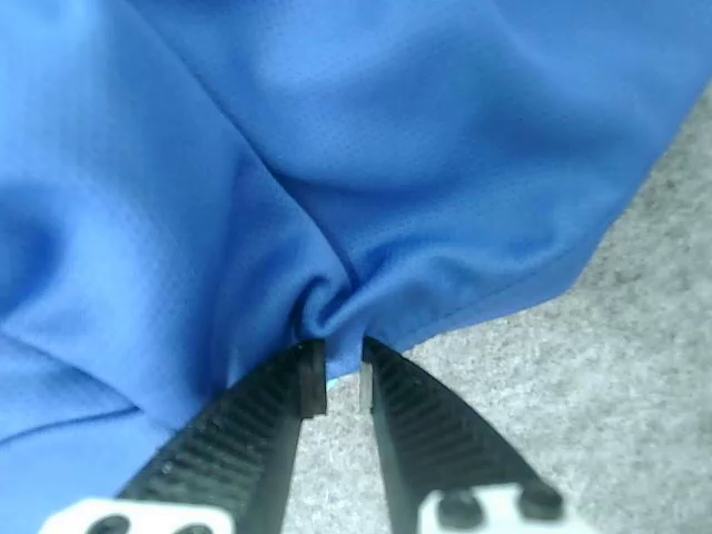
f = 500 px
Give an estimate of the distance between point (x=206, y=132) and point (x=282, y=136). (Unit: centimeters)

2.2 cm

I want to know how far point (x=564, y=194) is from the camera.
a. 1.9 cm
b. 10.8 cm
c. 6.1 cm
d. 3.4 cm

b

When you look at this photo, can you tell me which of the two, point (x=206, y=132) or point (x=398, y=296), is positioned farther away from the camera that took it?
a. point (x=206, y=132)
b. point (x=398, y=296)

b

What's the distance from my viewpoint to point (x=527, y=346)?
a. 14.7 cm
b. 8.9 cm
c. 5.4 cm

a

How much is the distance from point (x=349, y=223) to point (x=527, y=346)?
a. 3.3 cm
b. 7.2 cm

b

